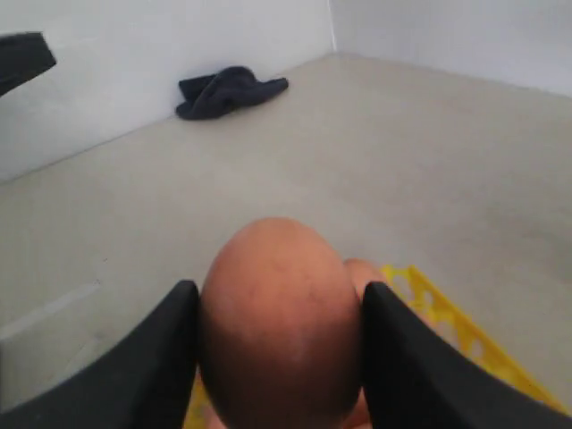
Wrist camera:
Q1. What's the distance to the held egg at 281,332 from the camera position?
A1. 95 mm

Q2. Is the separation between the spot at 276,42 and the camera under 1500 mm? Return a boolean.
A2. True

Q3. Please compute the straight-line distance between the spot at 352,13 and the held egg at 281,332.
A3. 868 mm

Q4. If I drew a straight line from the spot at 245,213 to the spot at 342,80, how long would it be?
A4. 415 mm

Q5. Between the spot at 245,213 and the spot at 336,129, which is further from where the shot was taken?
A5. The spot at 336,129

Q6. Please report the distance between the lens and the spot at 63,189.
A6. 653 mm

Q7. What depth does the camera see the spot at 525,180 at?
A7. 441 mm

